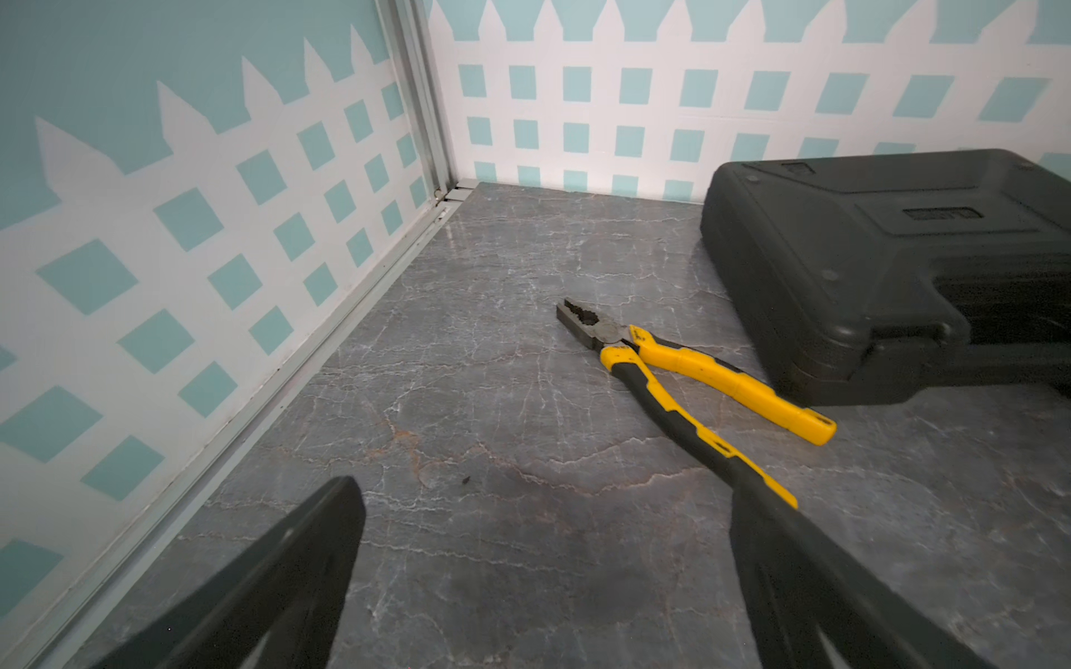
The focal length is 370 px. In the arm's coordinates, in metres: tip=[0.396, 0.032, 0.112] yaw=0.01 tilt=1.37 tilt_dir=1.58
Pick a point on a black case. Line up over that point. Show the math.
Black case: pixel (869, 261)
Going straight down, the gripper lands at: (547, 647)
Error right in the picture ≈ 0.179 m
Error up in the picture ≈ 0.135 m
Picture right, in the arm's axes = (cos(yaw), sin(yaw)) = (cos(0.01), sin(0.01)) = (1.000, 0.010)
Picture up, in the arm's axes = (-sin(yaw), cos(yaw)) = (-0.010, 1.000)
Move = error right * picture right + error up * picture up = 0.179 * (1.000, 0.010) + 0.135 * (-0.010, 1.000) = (0.178, 0.137) m
New position = tip + move = (0.396, 0.032) + (0.178, 0.137) = (0.574, 0.169) m
Distance to move = sqrt(0.178^2 + 0.137^2) = 0.225 m
Already lined up (within 0.02 m)? 0.225 >= 0.02, so no
